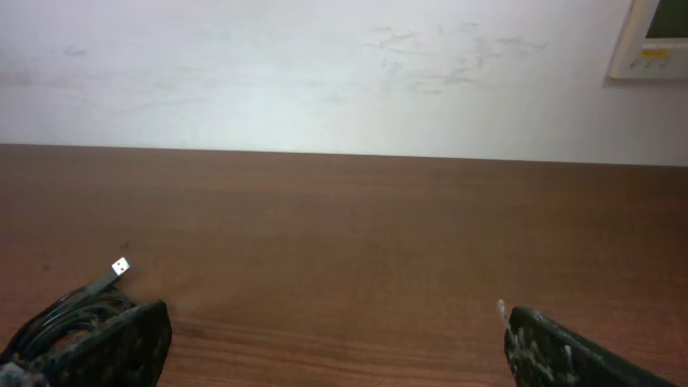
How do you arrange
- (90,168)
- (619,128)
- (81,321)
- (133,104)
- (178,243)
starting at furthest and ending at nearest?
1. (133,104)
2. (90,168)
3. (619,128)
4. (178,243)
5. (81,321)

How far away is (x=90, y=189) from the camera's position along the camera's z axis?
52.5 centimetres

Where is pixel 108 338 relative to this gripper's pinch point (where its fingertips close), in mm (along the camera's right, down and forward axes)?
(-47, -5, -24)

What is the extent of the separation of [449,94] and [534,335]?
532mm

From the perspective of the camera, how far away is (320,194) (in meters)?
0.502

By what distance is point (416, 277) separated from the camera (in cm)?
35.1

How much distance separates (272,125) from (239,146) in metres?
0.081

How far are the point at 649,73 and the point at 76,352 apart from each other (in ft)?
2.293

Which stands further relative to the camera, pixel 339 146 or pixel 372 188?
pixel 339 146

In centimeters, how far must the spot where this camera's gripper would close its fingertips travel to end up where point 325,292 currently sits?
24.8

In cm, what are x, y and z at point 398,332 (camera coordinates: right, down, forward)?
(4.8, 11.8, 29.4)

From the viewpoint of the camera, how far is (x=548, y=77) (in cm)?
53.1

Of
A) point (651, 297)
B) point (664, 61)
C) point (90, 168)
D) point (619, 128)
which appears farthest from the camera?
point (90, 168)

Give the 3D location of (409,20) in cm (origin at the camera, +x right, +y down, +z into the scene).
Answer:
(10.1, -25.5, 51.5)

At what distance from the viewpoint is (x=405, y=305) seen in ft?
1.049

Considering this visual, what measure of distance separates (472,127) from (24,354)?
1.989ft

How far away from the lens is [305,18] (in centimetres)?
53.1

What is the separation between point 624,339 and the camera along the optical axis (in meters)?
0.285

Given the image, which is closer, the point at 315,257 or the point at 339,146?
the point at 315,257

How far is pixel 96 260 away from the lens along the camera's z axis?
0.379 metres

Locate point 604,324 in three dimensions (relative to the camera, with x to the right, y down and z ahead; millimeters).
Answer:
(228, 114, 298)

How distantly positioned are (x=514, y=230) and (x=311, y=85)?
0.378 metres

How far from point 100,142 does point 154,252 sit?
423 mm

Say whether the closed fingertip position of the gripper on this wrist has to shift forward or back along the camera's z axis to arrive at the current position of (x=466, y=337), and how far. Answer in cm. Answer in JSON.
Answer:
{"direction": "forward", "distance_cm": 19.4}

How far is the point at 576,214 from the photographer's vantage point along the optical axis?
449 millimetres

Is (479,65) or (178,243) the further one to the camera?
(479,65)

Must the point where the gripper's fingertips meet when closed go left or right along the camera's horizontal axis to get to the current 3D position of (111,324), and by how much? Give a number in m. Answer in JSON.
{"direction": "left", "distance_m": 0.050}
